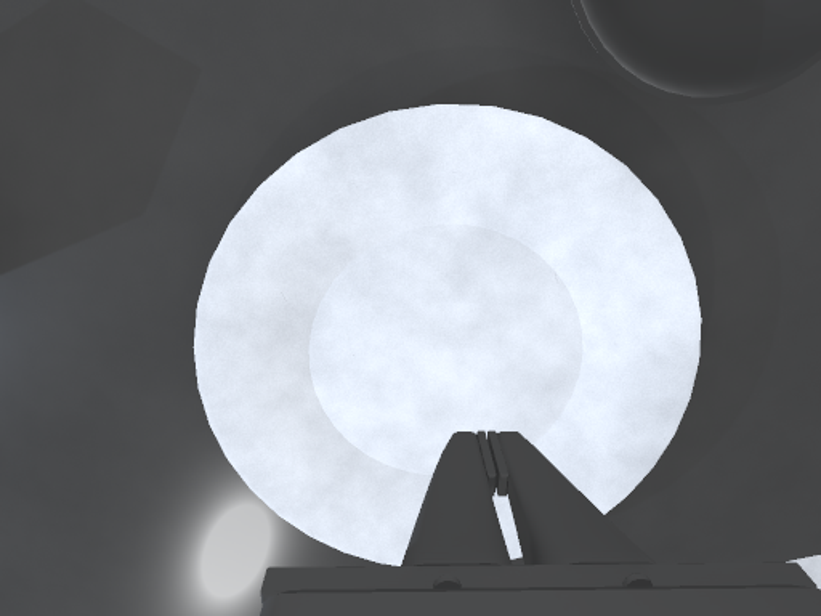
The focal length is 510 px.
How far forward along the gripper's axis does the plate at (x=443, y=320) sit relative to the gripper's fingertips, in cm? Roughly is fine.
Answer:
12 centimeters or so.
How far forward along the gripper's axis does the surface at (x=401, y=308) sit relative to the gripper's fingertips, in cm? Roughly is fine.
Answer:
12 centimeters or so.
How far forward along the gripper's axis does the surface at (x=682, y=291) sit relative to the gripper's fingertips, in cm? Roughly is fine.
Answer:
10 centimeters or so.
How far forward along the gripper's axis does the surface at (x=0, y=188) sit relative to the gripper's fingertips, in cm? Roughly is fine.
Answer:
12 centimeters or so.
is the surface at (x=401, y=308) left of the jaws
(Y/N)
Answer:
Y
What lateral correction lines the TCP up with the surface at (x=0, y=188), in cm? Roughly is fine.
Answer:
It's 21 centimeters to the left.
